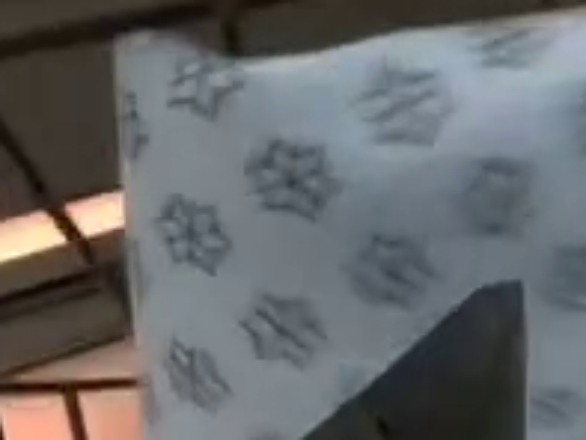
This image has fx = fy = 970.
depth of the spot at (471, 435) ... 71mm
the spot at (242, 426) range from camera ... 166mm
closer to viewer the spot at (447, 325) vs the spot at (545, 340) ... the spot at (447, 325)
